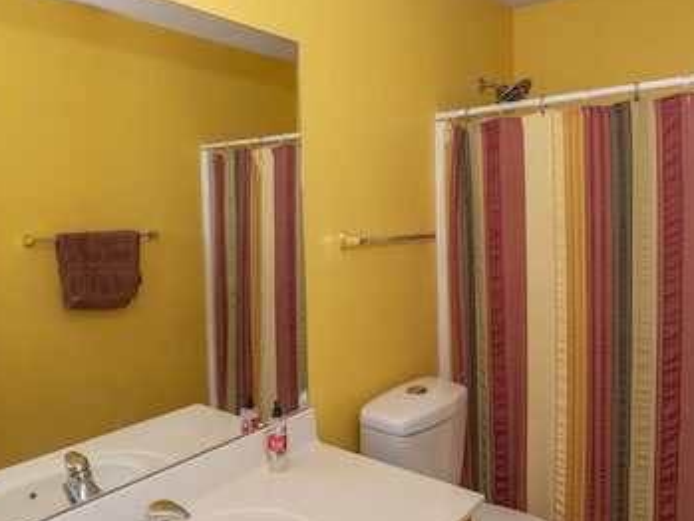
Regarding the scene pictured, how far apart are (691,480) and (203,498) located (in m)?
1.42

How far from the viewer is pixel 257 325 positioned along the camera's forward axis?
1400mm

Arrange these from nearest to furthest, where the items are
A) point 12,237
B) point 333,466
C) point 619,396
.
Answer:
point 12,237 < point 333,466 < point 619,396

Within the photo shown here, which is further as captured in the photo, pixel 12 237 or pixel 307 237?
pixel 307 237

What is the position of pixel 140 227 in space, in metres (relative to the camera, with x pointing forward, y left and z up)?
(1.17, 0.44, 0.07)

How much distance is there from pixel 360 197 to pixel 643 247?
0.88 m

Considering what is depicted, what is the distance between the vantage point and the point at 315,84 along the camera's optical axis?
150 cm

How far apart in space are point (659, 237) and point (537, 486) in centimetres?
94

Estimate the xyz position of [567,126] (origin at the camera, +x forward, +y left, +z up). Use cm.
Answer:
(173, -72, 44)

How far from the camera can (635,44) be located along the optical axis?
2.21 m

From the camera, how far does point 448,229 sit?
2045 mm

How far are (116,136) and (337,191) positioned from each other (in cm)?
65

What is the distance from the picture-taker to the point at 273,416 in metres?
1.38

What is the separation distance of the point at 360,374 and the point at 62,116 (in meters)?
1.09

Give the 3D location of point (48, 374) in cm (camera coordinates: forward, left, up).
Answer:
(104, 57, -22)

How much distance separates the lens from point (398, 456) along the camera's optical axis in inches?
63.1

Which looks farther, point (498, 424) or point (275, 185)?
point (498, 424)

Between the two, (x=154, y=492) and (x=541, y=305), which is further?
(x=541, y=305)

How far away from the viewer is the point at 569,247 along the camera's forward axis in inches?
69.2

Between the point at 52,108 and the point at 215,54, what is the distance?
1.35ft

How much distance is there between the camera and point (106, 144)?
3.62 feet

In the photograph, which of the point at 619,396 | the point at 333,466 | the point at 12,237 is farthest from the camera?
the point at 619,396

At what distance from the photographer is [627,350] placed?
5.51 feet
